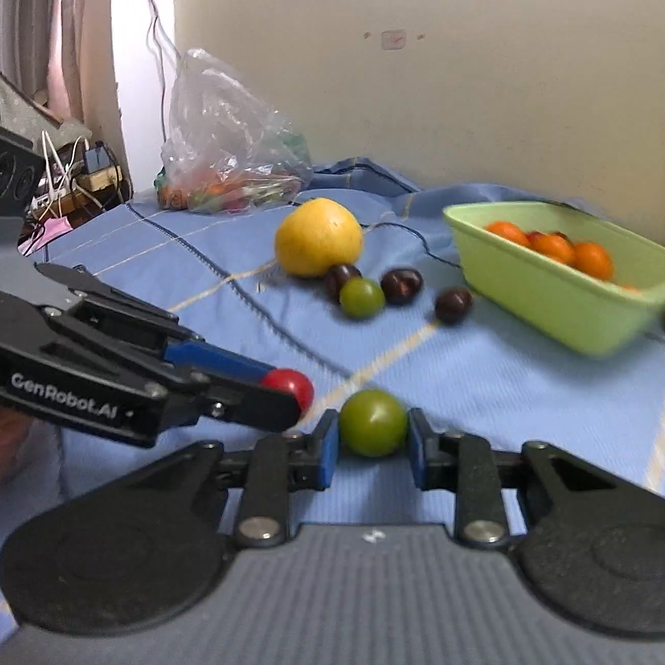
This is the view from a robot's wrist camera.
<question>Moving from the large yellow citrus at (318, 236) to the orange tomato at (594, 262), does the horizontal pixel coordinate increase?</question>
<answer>yes</answer>
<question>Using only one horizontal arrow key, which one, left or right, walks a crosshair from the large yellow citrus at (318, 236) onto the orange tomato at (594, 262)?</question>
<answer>right</answer>
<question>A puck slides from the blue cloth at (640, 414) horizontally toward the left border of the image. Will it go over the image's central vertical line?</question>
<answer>yes</answer>
